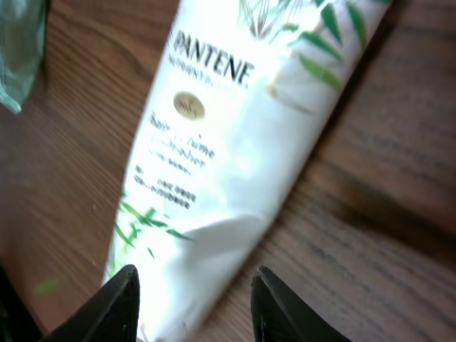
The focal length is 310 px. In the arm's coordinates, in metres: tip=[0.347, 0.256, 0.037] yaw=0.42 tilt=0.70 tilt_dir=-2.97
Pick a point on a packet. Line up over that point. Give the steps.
Packet: pixel (260, 57)
Going straight down, the gripper lands at: (241, 246)
Offset right in the image ≈ 0.008 m
Offset up in the image ≈ 0.067 m
Image right, in the arm's axes = (cos(yaw), sin(yaw)) = (cos(0.42), sin(0.42)) = (0.913, 0.408)
Image up, in the arm's axes = (-sin(yaw), cos(yaw)) = (-0.408, 0.913)
Move = offset right × image right + offset up × image up = 0.008 × (0.913, 0.408) + 0.067 × (-0.408, 0.913) = (-0.020, 0.064) m
Target = tip + move = (0.347, 0.256) + (-0.020, 0.064) = (0.327, 0.320) m
Distance to move = √((-0.020)² + 0.064²) = 0.067 m
Lined up before moving (within 0.02 m)? 0.067 ≥ 0.02, so no
